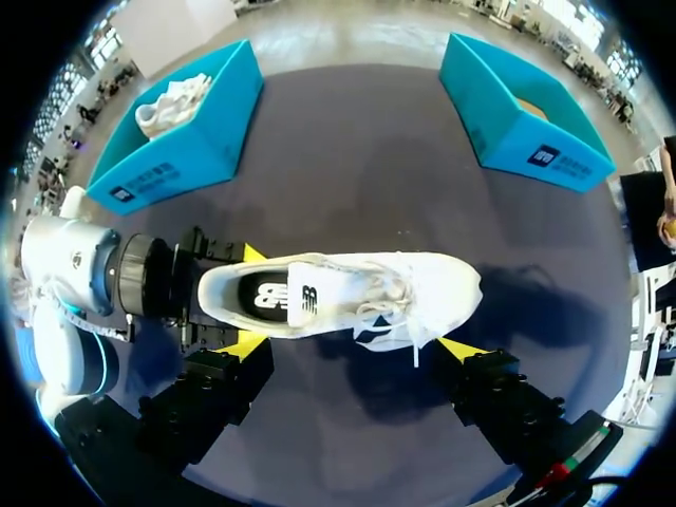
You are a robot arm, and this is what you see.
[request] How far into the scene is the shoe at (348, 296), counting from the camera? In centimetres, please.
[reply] 17.2 centimetres
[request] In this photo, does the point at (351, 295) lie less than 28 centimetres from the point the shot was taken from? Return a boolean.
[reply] True
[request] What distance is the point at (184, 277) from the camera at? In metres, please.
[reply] 0.182 metres
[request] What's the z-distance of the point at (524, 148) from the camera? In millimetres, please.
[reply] 236 millimetres
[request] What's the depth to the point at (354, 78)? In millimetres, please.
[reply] 362 millimetres
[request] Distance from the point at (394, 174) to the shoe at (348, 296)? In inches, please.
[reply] 8.3 inches
